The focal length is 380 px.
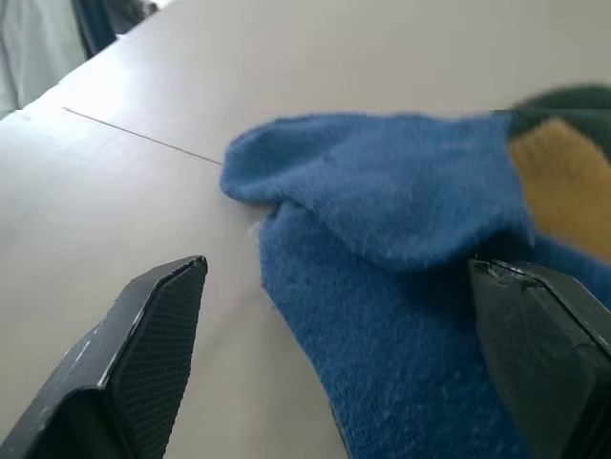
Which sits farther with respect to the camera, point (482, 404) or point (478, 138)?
point (478, 138)

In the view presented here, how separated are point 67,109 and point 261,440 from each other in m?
0.420

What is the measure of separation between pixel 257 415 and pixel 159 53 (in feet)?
1.355

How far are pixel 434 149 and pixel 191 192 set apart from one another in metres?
0.158

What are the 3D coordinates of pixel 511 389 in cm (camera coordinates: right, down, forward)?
(4.3, 3.3, 7.7)

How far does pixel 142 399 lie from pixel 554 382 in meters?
0.071

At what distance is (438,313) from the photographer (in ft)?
0.320

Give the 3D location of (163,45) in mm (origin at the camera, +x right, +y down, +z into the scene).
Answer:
(-157, -211, 428)

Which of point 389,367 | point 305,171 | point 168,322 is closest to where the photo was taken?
point 168,322

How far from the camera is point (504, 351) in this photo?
7.9 cm

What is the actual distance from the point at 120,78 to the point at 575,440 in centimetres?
46.2

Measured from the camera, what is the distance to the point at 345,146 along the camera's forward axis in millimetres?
151

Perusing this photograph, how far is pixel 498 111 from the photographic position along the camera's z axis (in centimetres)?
19.3

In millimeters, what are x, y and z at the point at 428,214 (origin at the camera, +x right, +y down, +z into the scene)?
(33, -4, 99)

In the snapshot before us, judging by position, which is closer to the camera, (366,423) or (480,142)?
(366,423)

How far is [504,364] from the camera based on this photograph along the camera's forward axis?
0.259ft

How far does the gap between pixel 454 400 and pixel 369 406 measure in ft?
0.069

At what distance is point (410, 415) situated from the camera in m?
0.092

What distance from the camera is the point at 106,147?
31.5cm

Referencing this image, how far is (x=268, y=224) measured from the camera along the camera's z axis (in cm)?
13.7

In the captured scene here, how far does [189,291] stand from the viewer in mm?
91

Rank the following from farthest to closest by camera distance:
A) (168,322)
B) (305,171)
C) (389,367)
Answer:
(305,171), (389,367), (168,322)
